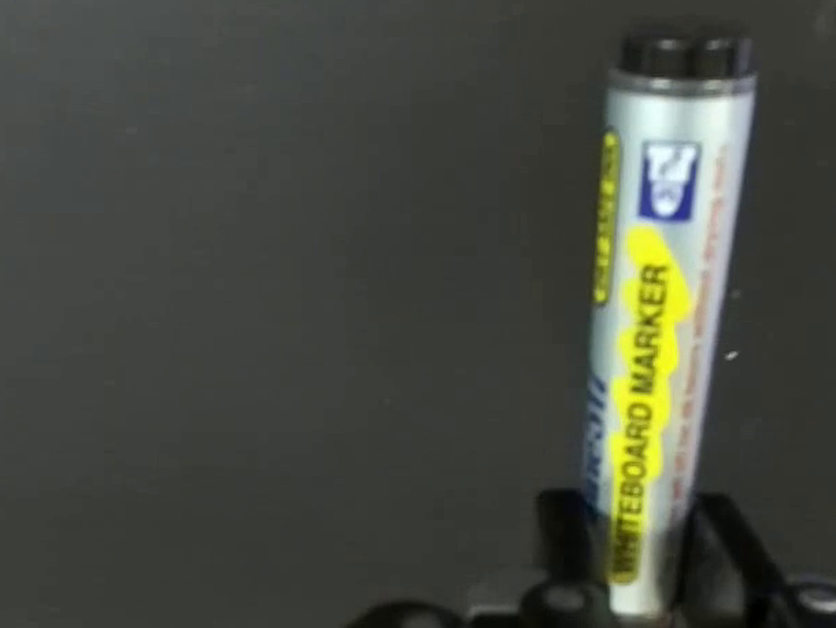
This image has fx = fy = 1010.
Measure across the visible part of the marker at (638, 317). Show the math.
Physical size ~ 1.7 cm
Edges: (593, 312), (716, 327)
Size in pixels = sqrt((716 - 593)**2 + (327 - 312)**2) = 124 px
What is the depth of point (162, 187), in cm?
19.9
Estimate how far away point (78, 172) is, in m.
0.20
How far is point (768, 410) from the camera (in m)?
0.21
